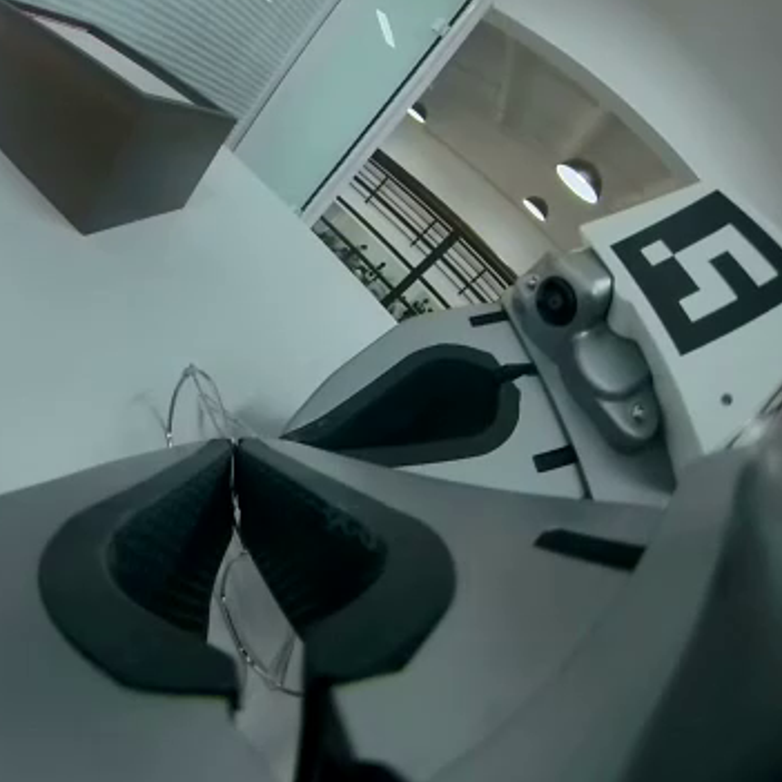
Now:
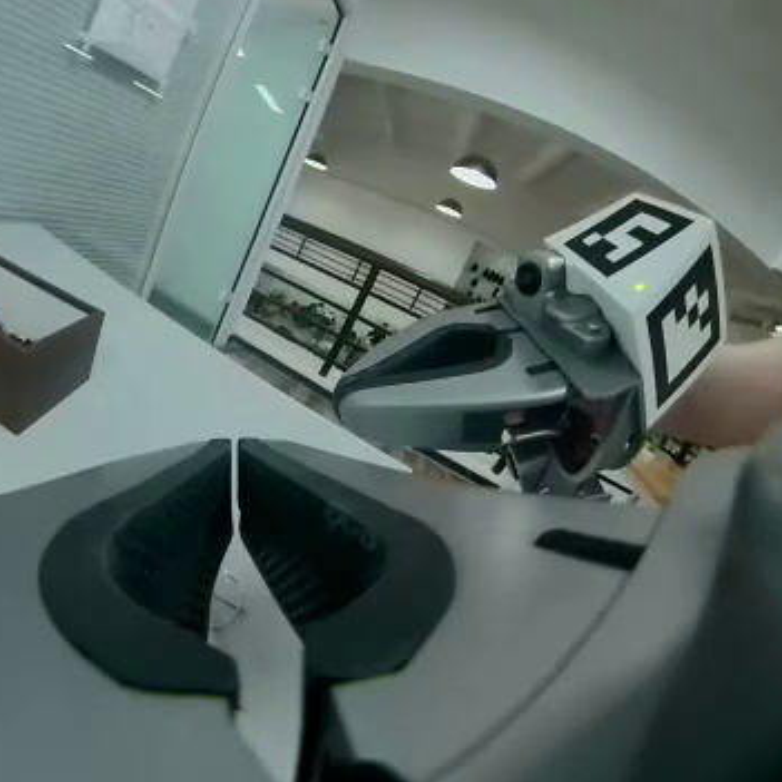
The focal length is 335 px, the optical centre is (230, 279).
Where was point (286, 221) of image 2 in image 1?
[377, 155]
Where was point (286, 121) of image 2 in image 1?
[408, 51]
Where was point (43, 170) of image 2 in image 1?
[154, 6]
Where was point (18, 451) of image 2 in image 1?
[80, 255]
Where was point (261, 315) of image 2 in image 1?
[328, 240]
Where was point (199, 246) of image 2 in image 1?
[285, 149]
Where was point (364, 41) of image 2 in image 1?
out of view
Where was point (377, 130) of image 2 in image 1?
[492, 97]
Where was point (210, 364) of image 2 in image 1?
[311, 247]
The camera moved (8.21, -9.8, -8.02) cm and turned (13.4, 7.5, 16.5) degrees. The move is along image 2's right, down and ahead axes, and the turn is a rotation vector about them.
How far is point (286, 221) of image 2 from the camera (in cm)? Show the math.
In image 1: (377, 155)
Lens distortion: too large to triangulate
Depth ≈ 239.4 cm
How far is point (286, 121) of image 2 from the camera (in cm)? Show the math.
In image 1: (408, 51)
Lens distortion: too large to triangulate
Depth ≈ 196.2 cm
